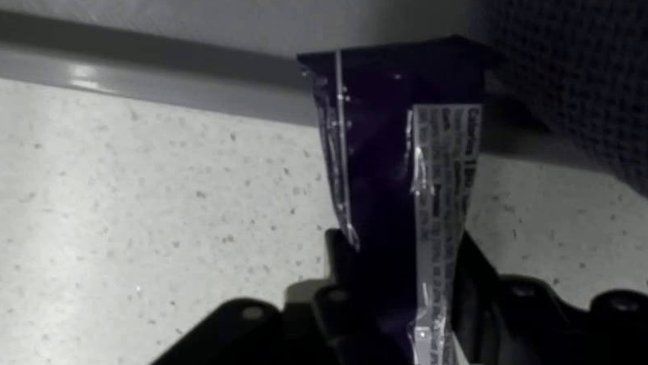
[request] If you measured straight from pixel (88, 211) to pixel (639, 306) with a ruler, what would you get? Report lengths in m. Roughly is fine. Just the number.
[reply] 0.18
[request] Where along the depth axis is pixel (567, 226), counting from the camera? Report lengths in m. Roughly is fine. Just the number.
[reply] 0.23
[request] Pixel (487, 162) or pixel (501, 316), farther from camera?
[reply] pixel (487, 162)
